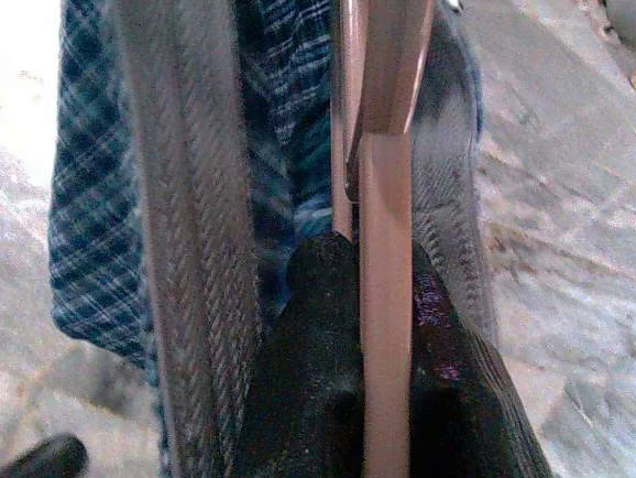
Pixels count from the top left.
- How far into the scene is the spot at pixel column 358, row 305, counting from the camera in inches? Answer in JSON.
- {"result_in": 3}
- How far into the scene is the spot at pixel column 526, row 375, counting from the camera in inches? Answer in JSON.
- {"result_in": 36}
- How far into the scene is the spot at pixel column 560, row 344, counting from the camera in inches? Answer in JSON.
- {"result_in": 39}
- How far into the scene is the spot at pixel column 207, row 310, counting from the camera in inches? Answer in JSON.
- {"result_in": 3}
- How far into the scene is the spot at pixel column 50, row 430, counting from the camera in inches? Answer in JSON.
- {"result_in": 24}
